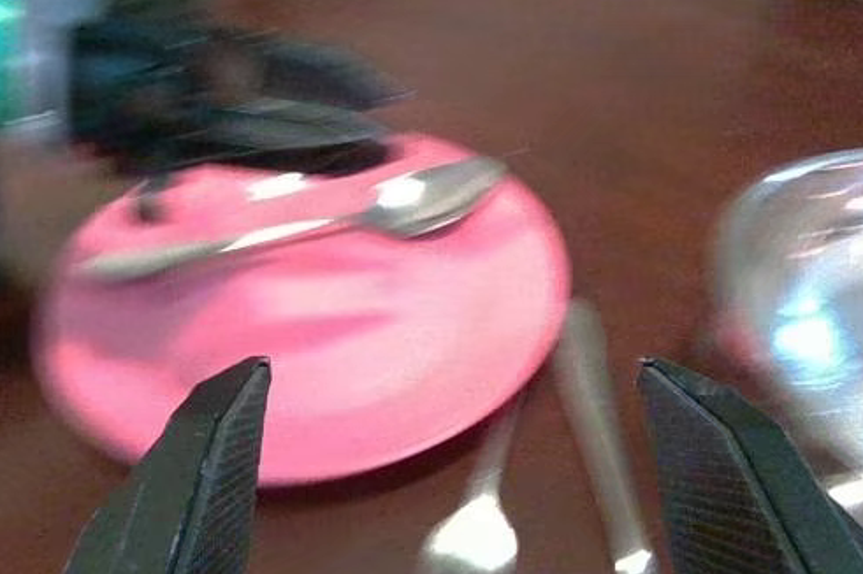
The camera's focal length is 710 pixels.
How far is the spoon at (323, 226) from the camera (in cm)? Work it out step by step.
True size ~ 17.7 cm
Opposite edges: (106, 281), (496, 184)
Size in the image = sqrt((496 - 106)**2 + (281 - 184)**2) = 402 px
Distance = focal length * true size / size in the image = 710 * 17.7 / 402 = 31.3 cm
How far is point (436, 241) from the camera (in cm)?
31.8
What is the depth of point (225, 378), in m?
0.10
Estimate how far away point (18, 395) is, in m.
0.27
